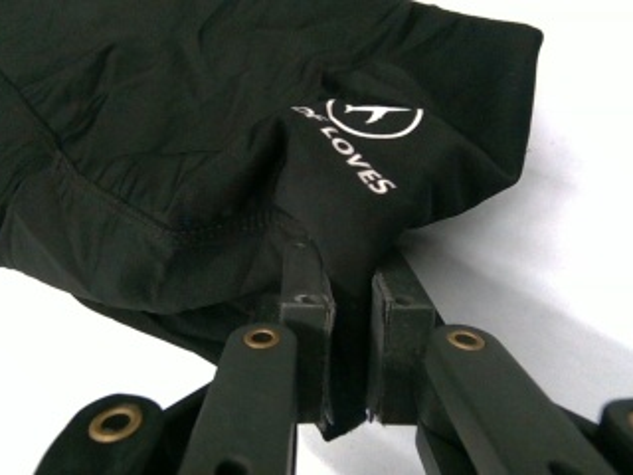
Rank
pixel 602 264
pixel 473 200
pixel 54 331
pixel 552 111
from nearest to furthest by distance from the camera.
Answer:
pixel 473 200 < pixel 602 264 < pixel 552 111 < pixel 54 331

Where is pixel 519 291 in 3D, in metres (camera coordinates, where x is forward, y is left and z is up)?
(0.137, -0.063, -0.017)

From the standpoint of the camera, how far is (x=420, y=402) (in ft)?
0.237

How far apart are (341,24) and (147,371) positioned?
0.160 meters

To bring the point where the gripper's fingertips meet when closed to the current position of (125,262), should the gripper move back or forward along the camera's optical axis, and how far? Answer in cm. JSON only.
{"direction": "forward", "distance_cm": 2.9}

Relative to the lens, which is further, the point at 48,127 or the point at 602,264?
the point at 48,127

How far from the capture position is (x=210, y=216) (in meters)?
0.129

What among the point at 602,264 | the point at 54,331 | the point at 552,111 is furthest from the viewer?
the point at 54,331

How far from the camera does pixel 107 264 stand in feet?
0.485

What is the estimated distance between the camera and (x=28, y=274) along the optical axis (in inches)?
6.73

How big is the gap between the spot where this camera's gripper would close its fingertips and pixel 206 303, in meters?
0.037

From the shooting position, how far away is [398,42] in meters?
0.167

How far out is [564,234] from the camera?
13.9 cm

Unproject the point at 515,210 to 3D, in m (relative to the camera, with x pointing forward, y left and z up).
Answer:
(0.146, -0.066, 0.009)

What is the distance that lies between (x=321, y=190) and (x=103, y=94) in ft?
0.537

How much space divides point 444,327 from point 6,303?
0.205m

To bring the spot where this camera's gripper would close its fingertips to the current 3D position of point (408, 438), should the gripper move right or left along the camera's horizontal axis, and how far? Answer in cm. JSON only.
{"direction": "right", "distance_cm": 2.4}

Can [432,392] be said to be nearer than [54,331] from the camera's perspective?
Yes

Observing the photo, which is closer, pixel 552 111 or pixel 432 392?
pixel 432 392

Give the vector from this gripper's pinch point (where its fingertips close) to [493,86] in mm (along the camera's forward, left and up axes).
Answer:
(14, -48, 50)

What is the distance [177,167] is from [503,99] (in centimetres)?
11.7

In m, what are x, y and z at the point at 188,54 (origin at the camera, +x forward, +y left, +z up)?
(0.199, 0.060, 0.086)

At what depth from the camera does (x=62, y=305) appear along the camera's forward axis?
0.596 ft

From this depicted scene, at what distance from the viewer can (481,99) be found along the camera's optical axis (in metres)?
0.126

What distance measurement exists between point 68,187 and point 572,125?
19.5 cm

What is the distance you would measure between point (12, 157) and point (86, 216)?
0.228ft

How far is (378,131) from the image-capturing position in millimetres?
98
